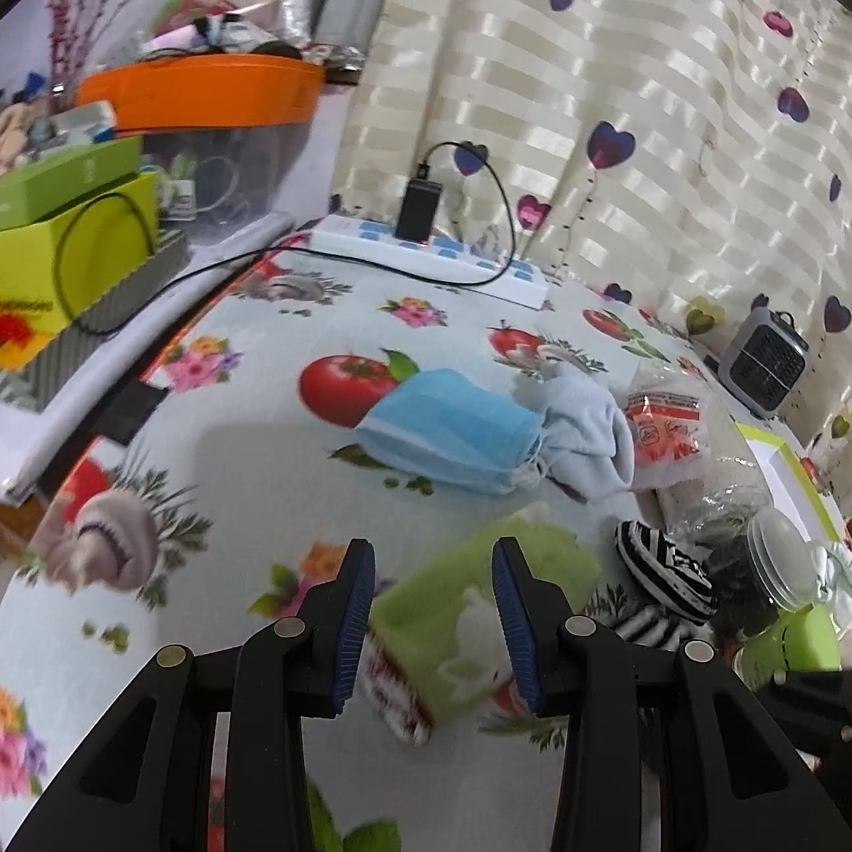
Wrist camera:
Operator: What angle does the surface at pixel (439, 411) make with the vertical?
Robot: 65 deg
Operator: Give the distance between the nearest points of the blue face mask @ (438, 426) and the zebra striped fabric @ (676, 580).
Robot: 0.05 metres
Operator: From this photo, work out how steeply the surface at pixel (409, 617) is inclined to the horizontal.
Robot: 6 deg
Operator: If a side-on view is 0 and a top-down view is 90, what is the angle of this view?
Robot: 43 deg
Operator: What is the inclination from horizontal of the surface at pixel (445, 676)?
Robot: 17 deg
